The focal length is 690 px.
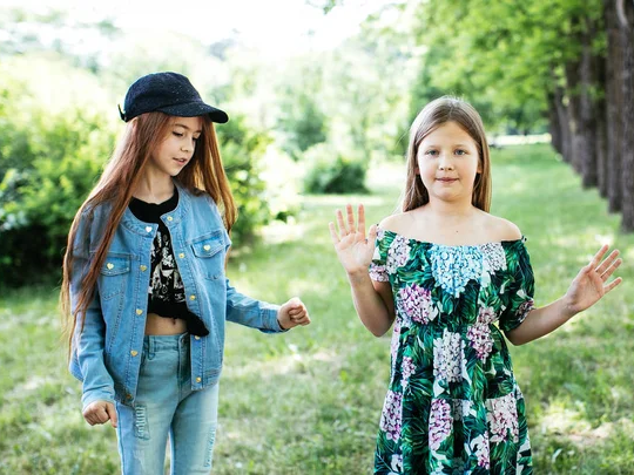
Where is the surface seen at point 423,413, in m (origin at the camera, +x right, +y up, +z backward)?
(0.36, -0.59, -2.32)

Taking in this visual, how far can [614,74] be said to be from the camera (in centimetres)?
1281

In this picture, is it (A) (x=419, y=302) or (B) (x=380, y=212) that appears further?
(B) (x=380, y=212)

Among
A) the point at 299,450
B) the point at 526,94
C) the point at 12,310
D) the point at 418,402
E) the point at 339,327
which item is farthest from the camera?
the point at 526,94

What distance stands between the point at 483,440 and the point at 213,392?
1.03m

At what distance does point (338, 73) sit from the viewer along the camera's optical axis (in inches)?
1456

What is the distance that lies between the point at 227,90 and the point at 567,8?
8.60 meters

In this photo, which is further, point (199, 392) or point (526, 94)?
point (526, 94)

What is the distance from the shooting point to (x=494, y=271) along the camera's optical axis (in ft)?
7.62

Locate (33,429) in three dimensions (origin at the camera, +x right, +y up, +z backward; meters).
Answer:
(-1.89, -1.28, -4.63)

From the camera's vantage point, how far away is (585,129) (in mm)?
17709

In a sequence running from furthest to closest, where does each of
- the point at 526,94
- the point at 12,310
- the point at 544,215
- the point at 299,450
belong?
the point at 526,94
the point at 544,215
the point at 12,310
the point at 299,450

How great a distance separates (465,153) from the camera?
2.40 m

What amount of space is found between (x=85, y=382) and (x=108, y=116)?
843 cm

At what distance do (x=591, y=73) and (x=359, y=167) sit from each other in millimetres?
8193

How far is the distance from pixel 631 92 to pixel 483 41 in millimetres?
8965

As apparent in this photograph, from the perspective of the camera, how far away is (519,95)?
993 inches

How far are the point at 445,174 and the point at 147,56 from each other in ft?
153

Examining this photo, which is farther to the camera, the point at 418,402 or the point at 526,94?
the point at 526,94

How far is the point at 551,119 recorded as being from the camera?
36750 millimetres

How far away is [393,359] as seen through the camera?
2428 millimetres

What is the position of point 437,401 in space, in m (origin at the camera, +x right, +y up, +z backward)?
(0.40, -0.54, -2.28)

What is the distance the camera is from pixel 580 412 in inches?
169
